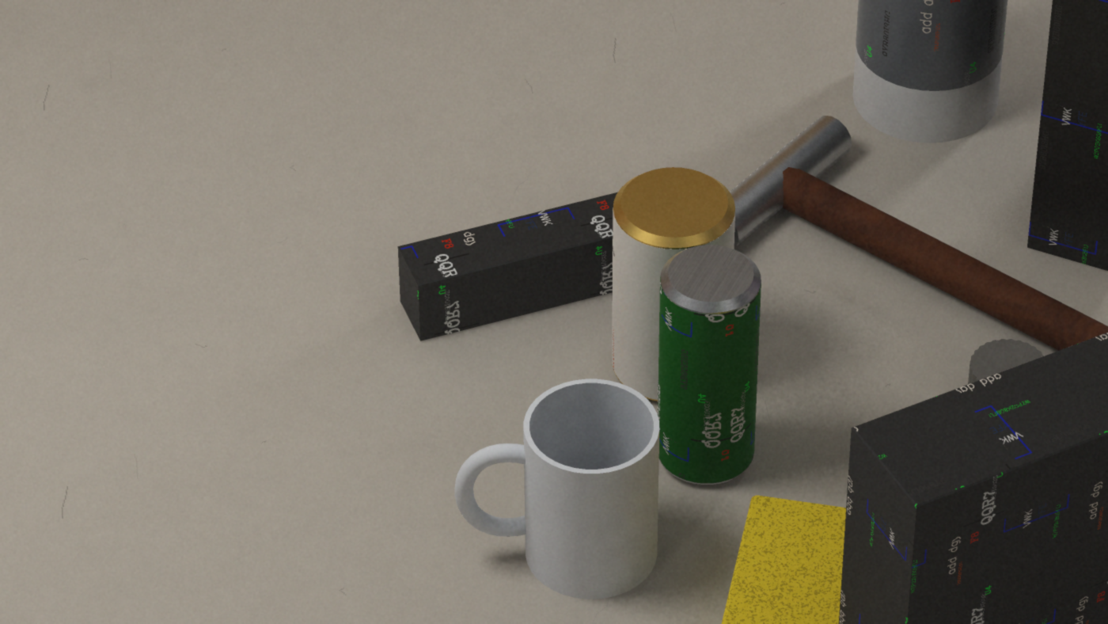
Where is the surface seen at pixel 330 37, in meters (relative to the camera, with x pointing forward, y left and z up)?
(2.389, 0.138, 0.169)

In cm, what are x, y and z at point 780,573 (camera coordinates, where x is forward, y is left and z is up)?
(200.3, -11.7, -13.6)

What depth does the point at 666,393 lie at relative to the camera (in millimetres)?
2064

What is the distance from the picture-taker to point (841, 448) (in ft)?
6.951

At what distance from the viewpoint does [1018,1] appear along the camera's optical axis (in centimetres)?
241.1

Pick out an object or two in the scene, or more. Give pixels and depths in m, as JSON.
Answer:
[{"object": "mug", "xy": [580, 488], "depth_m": 1.982}, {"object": "can", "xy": [708, 363], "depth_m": 2.032}]

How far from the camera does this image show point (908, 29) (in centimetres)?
225.8

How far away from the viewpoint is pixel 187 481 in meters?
2.102

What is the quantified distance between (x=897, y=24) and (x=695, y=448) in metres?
0.328

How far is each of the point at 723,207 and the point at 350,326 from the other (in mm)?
244

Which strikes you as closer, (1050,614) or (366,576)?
(1050,614)

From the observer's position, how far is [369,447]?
212.1cm

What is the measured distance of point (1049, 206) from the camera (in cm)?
221.2

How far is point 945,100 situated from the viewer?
2.289 metres

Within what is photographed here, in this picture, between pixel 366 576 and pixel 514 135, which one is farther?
pixel 514 135

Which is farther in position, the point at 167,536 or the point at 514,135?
the point at 514,135

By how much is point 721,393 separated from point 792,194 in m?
0.233

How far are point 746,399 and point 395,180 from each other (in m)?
0.324
